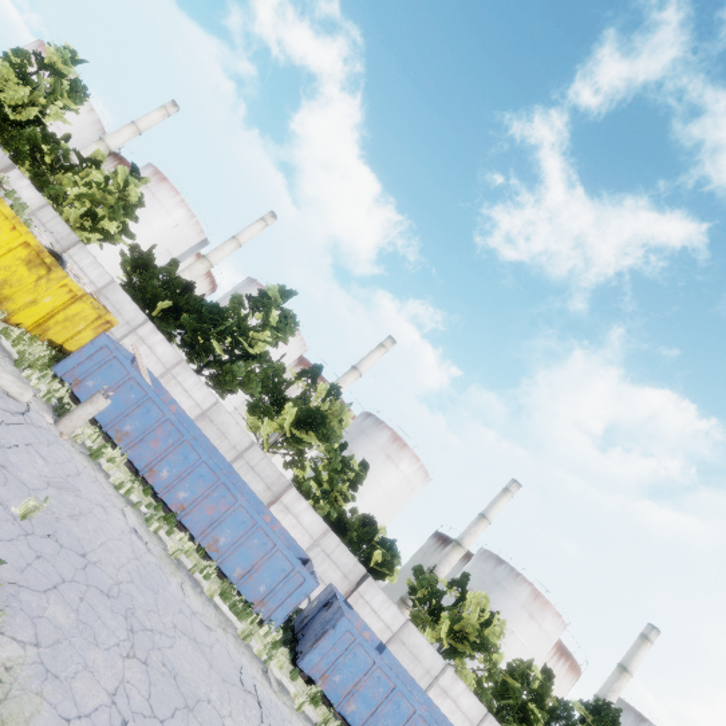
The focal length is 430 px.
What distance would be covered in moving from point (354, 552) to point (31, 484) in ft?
72.6

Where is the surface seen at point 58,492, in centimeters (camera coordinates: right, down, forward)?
(-664, 281, 900)

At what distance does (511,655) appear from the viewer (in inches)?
1956

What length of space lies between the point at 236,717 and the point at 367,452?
44622mm

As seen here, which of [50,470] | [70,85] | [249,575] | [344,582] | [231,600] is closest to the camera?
[50,470]

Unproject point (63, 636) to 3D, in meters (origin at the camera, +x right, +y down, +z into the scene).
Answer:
(-4.37, 3.98, 6.00)

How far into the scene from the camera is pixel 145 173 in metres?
56.4

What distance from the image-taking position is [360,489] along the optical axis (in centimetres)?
5114

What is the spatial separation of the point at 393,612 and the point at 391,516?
33836 mm

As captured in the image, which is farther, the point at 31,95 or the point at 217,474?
the point at 31,95

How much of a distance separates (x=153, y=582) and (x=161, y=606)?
73cm

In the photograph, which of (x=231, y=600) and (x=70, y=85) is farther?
(x=70, y=85)

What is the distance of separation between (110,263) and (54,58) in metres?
30.6

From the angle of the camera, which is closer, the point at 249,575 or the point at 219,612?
the point at 219,612

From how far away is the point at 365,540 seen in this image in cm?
2597

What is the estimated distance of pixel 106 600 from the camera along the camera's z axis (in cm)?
758

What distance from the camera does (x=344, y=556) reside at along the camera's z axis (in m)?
21.4

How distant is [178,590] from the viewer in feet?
34.9

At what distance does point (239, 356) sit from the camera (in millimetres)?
25083

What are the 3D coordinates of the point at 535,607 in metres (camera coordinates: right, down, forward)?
(20.30, 29.16, 51.51)

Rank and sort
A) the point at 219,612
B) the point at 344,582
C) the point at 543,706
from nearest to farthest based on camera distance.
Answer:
the point at 219,612, the point at 344,582, the point at 543,706

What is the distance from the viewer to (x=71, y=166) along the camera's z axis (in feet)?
89.5

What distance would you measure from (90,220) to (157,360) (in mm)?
10153
